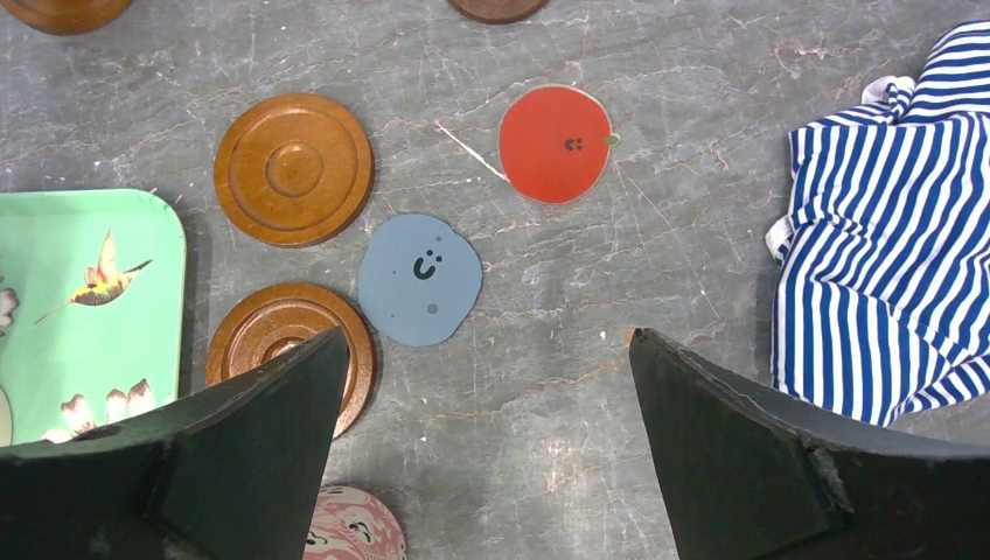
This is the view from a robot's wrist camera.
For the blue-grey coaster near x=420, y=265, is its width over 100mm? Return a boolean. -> False
